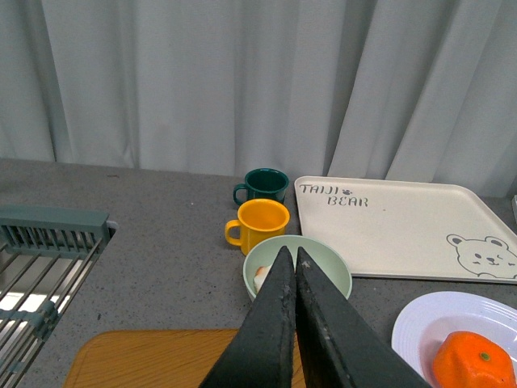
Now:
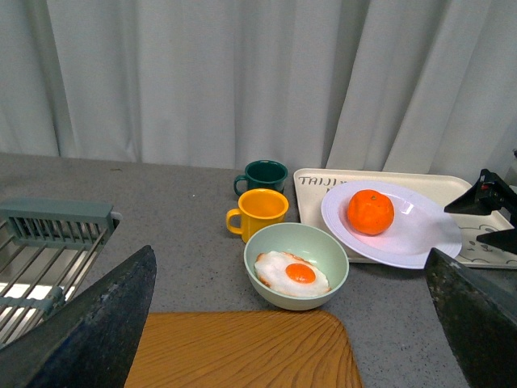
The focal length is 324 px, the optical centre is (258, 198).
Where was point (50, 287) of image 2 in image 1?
[44, 297]
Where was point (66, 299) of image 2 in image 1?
[59, 312]
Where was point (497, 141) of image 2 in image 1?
[503, 150]
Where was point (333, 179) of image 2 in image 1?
[334, 187]
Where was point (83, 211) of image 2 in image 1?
[78, 219]
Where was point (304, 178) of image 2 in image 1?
[306, 186]
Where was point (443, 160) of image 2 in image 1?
[447, 168]
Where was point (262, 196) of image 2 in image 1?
[263, 206]
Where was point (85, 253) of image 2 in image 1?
[80, 262]
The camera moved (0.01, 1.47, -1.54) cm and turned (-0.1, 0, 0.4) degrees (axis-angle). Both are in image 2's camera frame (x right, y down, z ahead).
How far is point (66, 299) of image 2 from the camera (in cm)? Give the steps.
In image 1: (59, 312)
Lens distortion: small
Without the rotation = (59, 312) rotated by (0.1, 0, -0.4) degrees = (60, 313)
Disparity in y = 313 - 299 = 14 px
Pixels from centre = 313 - 198 = 115 px
Depth = (focal length * move down - pixels from centre * move ahead) / disparity = (324 * 1.47 - 115 * (-1.54)) / 14 = (476.28 - (-177.1)) / 14 = 653.38 / 14 = 46.7 cm
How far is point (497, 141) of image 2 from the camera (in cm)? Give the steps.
In image 1: (503, 150)
Lens distortion: small
Without the rotation = (503, 150) rotated by (0.1, 0, -0.4) degrees = (503, 148)
Disparity in y = 148 - 141 = 7 px, too small to triangulate
Depth ≈ 64.2 cm
